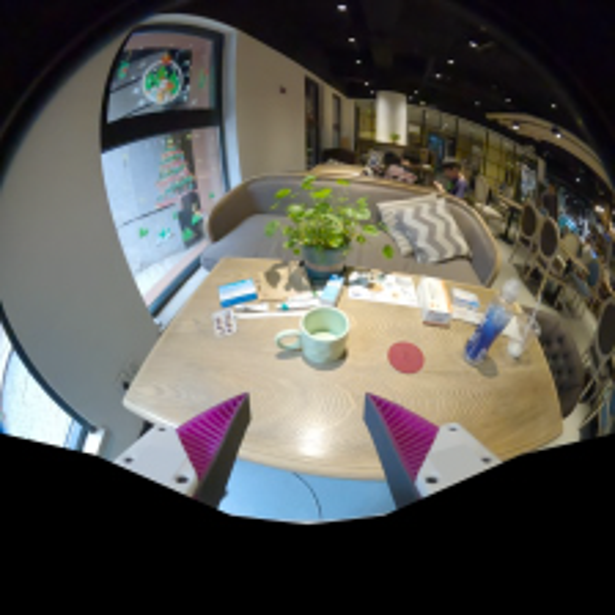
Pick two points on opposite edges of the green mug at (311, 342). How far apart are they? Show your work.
True span ≈ 10.9 cm
Endpoints: (311, 311), (311, 361)
Span in pixels = 361 - 311 = 50 px
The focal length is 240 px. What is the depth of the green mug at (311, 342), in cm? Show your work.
Distance from the camera = focal length * true span / span in pixels = 240 * 10.9 / 50 = 52.3 cm
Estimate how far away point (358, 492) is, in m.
0.831
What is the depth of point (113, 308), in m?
0.755
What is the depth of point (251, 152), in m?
1.765
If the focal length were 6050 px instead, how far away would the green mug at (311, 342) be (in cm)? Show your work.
Distance from the camera = focal length * true span / span in pixels = 6050 * 10.9 / 50 = 1318.9 cm
